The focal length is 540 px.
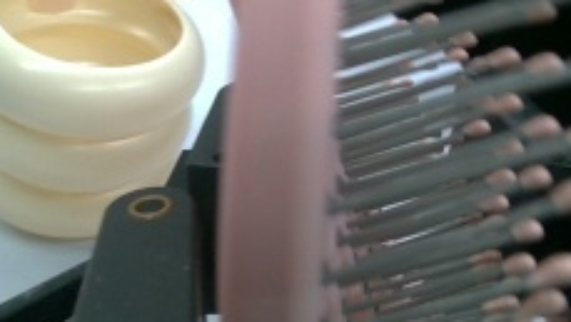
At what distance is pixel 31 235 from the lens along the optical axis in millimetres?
267

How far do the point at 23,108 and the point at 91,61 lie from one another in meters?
0.076

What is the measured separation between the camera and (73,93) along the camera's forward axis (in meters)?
0.209

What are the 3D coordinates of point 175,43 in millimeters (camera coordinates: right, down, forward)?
(-51, -55, 253)

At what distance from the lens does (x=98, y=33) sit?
27.7 centimetres

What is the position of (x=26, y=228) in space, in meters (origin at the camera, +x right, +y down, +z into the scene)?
(-0.120, 0.031, 0.259)

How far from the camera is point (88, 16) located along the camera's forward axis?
27.4 centimetres

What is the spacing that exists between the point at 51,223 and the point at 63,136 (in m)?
0.054

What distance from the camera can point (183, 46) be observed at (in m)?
0.236

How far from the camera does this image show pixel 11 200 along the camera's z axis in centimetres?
25.0

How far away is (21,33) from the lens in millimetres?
259

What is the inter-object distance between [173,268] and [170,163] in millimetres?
209

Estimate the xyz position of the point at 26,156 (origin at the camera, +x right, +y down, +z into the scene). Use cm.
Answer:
(-10.7, -0.2, 22.9)

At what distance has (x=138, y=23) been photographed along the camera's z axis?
0.888 feet

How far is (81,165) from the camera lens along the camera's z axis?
234mm

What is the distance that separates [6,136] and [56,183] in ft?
0.092
